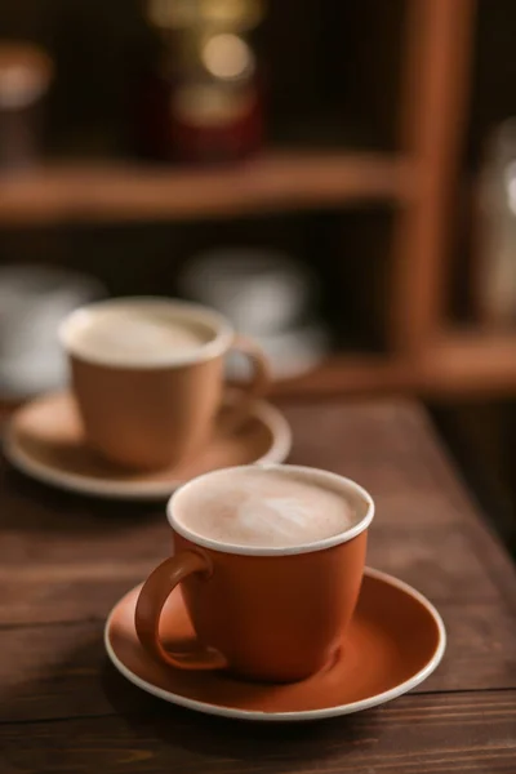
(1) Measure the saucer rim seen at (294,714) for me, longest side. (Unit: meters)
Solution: 0.131 m
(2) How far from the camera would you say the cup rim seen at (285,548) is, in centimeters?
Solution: 76.6 cm
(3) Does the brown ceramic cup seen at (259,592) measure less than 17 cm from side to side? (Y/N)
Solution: Y
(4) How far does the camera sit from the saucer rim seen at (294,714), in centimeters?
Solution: 75.9 cm
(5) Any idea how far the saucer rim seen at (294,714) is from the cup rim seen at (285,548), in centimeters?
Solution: 6.8 cm
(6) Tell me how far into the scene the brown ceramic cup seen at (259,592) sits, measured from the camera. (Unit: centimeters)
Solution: 77.3 cm
